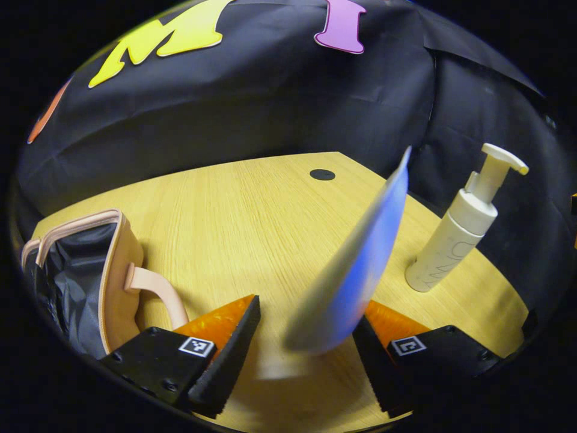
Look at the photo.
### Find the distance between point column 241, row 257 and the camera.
20.9 centimeters, roughly.

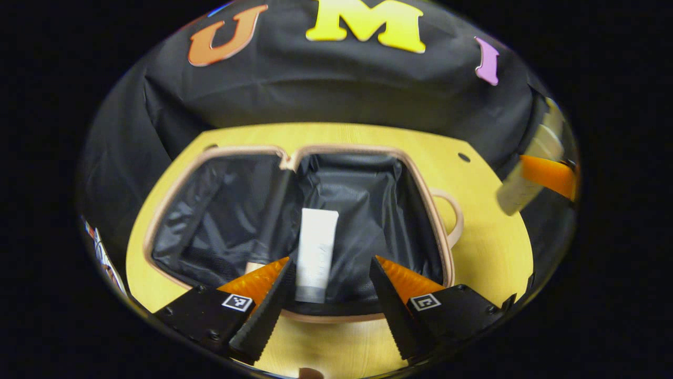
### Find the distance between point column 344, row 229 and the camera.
24.8 centimeters, roughly.

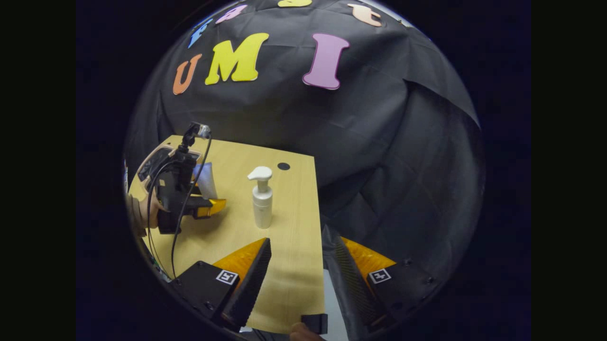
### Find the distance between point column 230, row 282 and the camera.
6.2 centimeters, roughly.

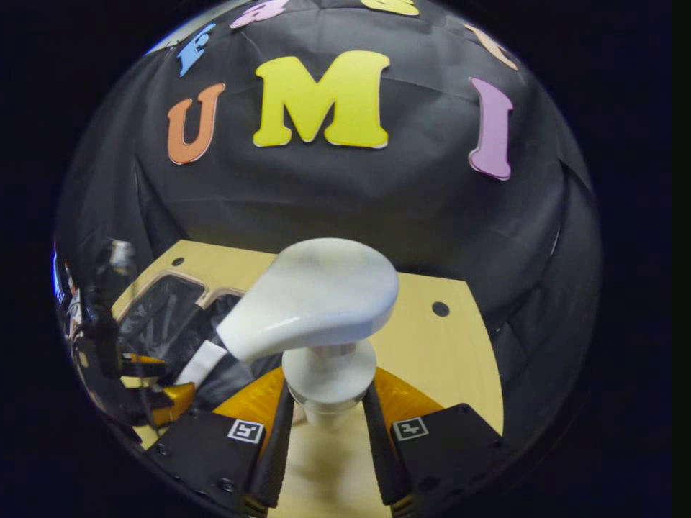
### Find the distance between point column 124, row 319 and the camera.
34.6 centimeters, roughly.

